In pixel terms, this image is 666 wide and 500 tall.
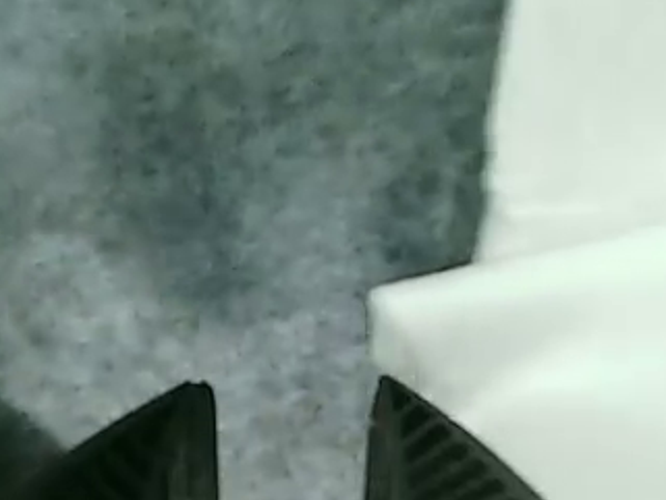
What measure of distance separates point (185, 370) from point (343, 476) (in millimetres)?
32

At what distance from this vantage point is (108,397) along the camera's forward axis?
14.9cm

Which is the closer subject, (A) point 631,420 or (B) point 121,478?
(B) point 121,478

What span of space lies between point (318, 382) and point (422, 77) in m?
0.050

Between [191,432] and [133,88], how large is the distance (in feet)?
0.158

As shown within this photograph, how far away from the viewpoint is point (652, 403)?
15.6cm

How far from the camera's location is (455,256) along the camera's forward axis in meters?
0.147

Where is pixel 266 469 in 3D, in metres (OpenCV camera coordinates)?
(-0.011, 0.036, 0.155)

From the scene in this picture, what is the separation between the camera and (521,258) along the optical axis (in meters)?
0.148

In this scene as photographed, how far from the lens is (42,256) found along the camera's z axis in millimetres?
138

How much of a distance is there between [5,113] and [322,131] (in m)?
0.045

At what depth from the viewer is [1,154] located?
132mm

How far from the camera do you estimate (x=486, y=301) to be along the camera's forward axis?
148mm

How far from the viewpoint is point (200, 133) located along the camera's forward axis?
13.4 centimetres

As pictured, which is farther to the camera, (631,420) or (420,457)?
(631,420)

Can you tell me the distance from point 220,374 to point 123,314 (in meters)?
0.018

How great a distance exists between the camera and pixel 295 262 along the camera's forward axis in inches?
5.64

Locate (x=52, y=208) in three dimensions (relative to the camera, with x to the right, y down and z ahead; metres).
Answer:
(-0.041, -0.006, 0.136)

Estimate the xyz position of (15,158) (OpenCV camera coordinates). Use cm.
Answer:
(-4.6, -1.3, 13.2)

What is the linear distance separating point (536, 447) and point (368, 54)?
7.0cm
